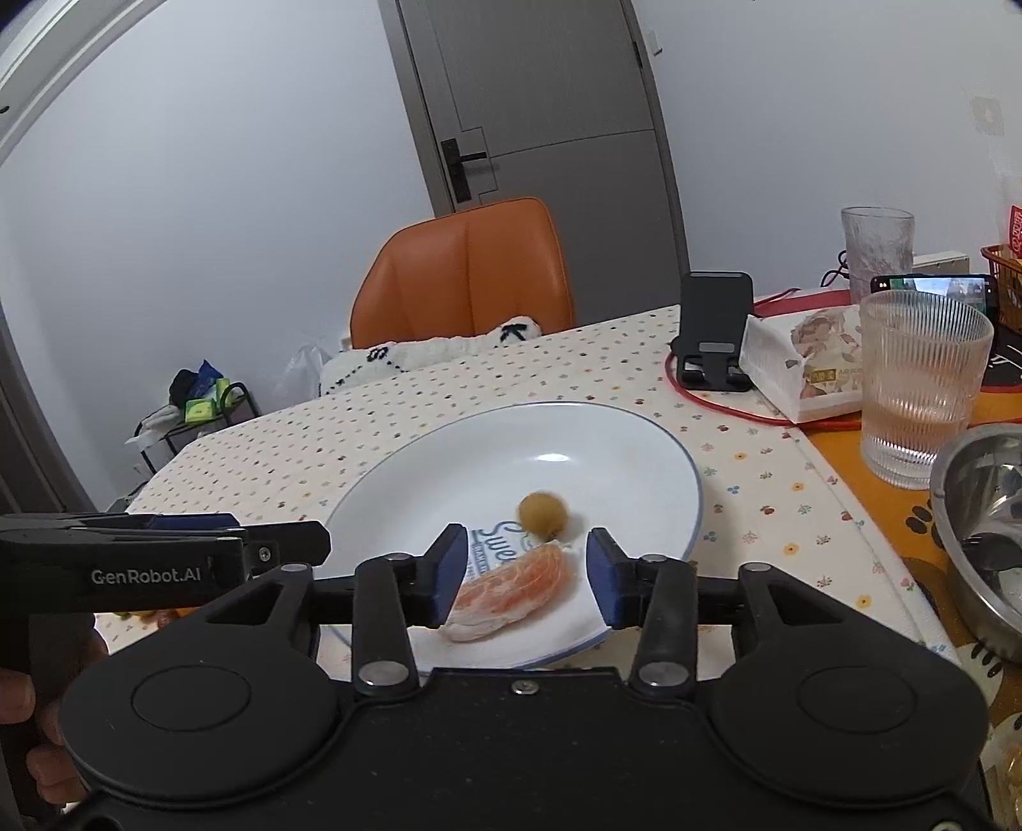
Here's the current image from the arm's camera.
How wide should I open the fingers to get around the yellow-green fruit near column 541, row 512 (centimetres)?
3 cm.
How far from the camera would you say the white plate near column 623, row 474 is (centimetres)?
27 cm.
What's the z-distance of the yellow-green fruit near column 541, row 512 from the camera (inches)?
10 in.
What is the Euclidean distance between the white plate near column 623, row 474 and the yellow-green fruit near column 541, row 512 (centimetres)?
6 cm.
